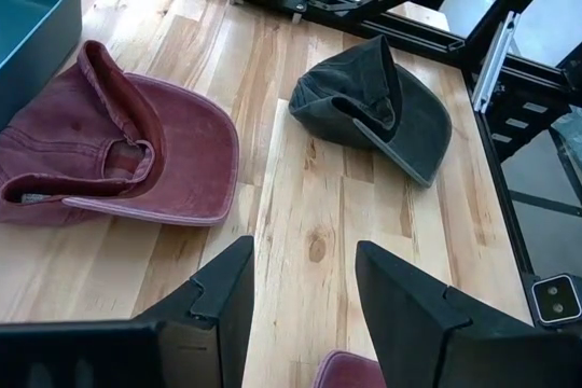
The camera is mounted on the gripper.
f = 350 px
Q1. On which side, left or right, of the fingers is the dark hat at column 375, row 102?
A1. Right, I think.

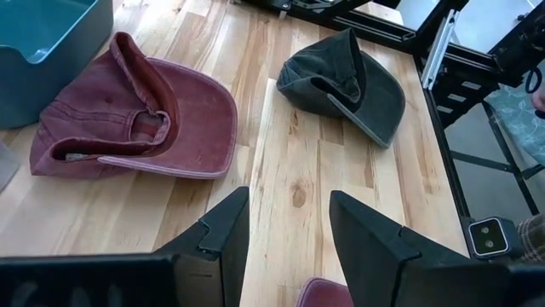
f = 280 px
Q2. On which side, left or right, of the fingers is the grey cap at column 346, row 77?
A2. Right, I think.

